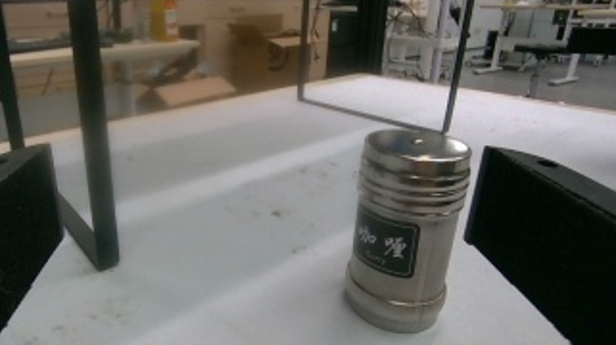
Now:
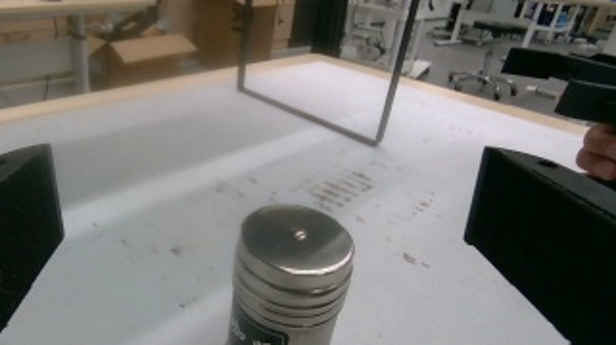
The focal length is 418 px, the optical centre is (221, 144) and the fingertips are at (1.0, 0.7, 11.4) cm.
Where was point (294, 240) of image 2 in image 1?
[415, 144]
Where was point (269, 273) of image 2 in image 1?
[399, 164]
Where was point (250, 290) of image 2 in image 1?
[380, 186]
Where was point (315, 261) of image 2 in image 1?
[439, 155]
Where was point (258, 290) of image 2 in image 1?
[388, 184]
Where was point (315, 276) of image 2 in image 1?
[442, 164]
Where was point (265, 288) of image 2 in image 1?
[396, 180]
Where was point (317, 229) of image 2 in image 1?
[432, 138]
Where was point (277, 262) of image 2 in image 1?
[405, 154]
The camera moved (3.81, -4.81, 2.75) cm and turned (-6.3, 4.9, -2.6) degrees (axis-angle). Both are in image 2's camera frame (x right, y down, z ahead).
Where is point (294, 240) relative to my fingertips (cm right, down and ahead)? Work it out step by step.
Same point in image 1: (415, 144)
Lens distortion: small
With the camera's turn undone = (415, 144) rotated by (6.3, -4.9, 2.6) degrees = (375, 106)
Disparity in y = 106 - 240 = -134 px
Pixels from centre = 106 - 144 = -38 px
Depth = (focal length * move down - pixels from centre * move ahead) / disparity = (418 * (-4.81) - (-38) * 2.75) / (-134) = (-2010.58 - (-104.5)) / (-134) = -1906.08 / (-134) = 14.2 cm
Right of the camera = (x - centre x) * depth / focal length = (294 - 221) * 14.2 / 418 = 2.5 cm
Down from the camera = (y - centre y) * depth / focal length = (240 - 144) * 14.2 / 418 = 3.3 cm
Offset = (right, down, depth) - fingertips = (2.5, 3.3, 14.2) - (1.0, 0.7, 11.4) = (1.5, 2.6, 2.8) cm
Would the fingertips close on that exact spot? no
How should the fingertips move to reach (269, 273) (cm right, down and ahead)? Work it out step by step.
Same point in image 1: (399, 164)
Lens distortion: small
With the camera's turn undone = (399, 164) rotated by (6.3, -4.9, 2.6) degrees = (358, 125)
Disparity in y = 125 - 273 = -148 px
Pixels from centre = 125 - 144 = -19 px
Depth = (focal length * move down - pixels from centre * move ahead) / disparity = (418 * (-4.81) - (-19) * 2.75) / (-148) = (-2010.58 - (-52.25)) / (-148) = -1958.33 / (-148) = 13.2 cm
Right of the camera = (x - centre x) * depth / focal length = (269 - 221) * 13.2 / 418 = 1.5 cm
Down from the camera = (y - centre y) * depth / focal length = (273 - 144) * 13.2 / 418 = 4.1 cm
Offset = (right, down, depth) - fingertips = (1.5, 4.1, 13.2) - (1.0, 0.7, 11.4) = (0.5, 3.4, 1.8) cm
Would the fingertips close on that exact spot? no
